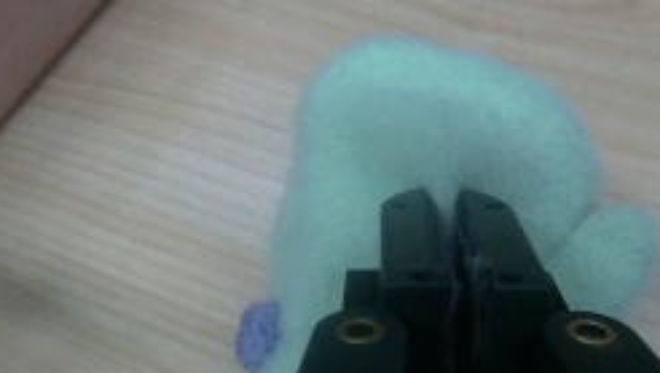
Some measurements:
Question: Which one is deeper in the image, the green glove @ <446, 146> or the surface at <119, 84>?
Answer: surface at <119, 84>

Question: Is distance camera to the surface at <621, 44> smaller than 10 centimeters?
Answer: No.

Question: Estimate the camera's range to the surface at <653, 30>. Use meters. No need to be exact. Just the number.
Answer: 0.20

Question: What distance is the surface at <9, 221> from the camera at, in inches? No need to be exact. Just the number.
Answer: 8

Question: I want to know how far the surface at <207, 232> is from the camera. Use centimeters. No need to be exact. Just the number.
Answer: 19

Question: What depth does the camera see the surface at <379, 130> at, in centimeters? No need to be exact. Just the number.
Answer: 10

